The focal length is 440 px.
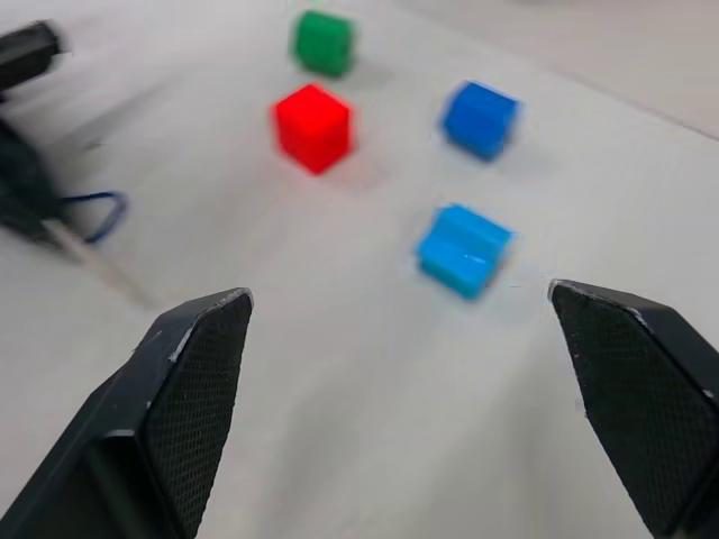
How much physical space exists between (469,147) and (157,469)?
24.0 cm

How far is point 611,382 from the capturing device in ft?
0.26

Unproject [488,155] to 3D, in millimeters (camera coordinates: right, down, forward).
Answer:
(74, -64, 254)

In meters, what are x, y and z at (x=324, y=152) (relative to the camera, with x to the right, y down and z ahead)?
(-0.019, -0.060, 0.231)

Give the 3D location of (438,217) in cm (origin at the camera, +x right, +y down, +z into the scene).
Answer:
(3.5, -2.1, 19.3)

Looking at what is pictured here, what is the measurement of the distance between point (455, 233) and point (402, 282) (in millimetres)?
34

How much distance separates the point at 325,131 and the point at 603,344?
17.6cm

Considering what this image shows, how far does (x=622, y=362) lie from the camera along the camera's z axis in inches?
2.91

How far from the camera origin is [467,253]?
0.19 metres

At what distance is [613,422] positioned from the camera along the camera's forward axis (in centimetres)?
7.8

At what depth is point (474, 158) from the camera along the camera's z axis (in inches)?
9.96

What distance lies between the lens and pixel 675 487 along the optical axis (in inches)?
2.51

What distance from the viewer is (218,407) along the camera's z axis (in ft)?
0.26

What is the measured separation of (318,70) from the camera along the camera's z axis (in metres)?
0.29

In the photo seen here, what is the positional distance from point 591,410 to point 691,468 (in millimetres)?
27

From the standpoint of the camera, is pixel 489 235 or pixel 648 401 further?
pixel 489 235

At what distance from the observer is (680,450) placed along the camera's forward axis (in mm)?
62

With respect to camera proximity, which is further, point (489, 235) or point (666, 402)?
point (489, 235)

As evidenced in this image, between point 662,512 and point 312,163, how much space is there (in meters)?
0.20
